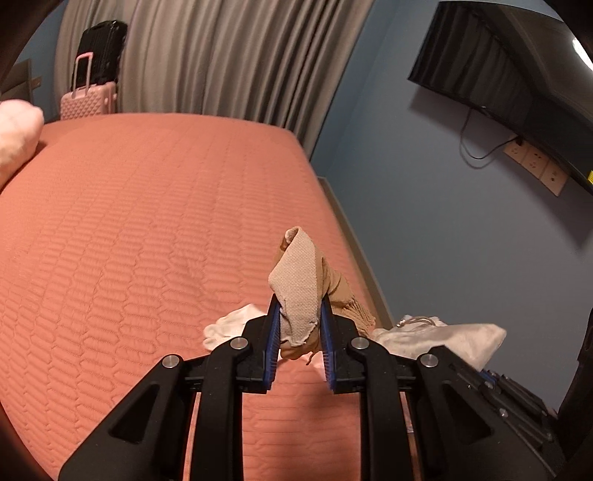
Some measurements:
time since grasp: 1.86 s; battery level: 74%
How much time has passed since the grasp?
1.86 s
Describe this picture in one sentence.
A black two-fingered gripper holds a crumpled tan cloth over a bed with a salmon-coloured quilted cover, in a room with blue walls, grey curtains, suitcases and a wall-mounted screen.
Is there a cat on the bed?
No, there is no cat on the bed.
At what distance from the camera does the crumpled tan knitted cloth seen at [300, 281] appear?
The crumpled tan knitted cloth seen at [300, 281] has a depth from the camera of 10.5 cm.
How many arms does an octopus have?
Eight arms
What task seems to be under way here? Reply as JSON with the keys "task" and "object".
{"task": "picking up or moving a piece of cloth on a bed", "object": "crumpled tan cloth"}
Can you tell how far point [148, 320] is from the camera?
The estimated depth of point [148, 320] from the camera is 26.3 cm.
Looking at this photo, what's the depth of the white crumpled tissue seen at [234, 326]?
Looking through the camera, the white crumpled tissue seen at [234, 326] is about 29.3 cm away.
